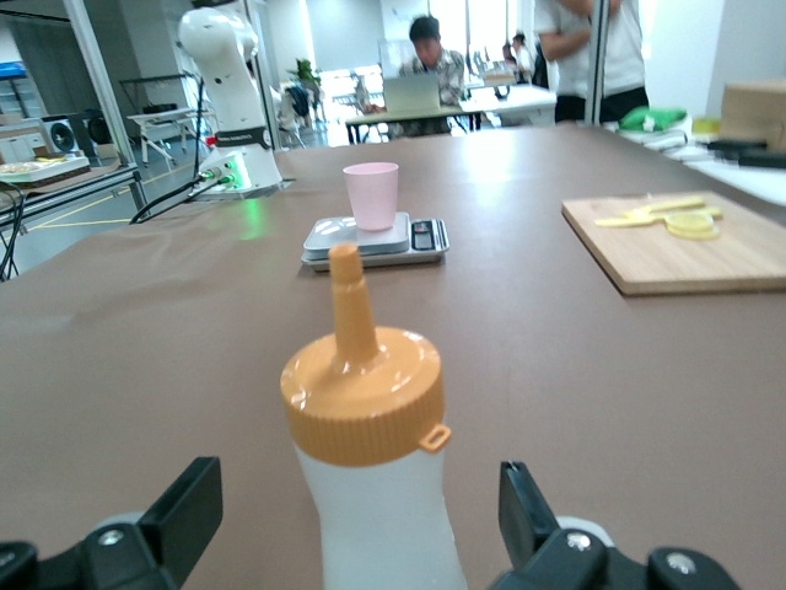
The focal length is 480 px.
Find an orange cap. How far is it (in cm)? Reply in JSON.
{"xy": [364, 398], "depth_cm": 13.5}
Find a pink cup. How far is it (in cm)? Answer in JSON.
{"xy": [372, 183], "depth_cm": 63.3}
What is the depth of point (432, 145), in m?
1.558
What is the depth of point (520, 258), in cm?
63.1
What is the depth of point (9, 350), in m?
0.525
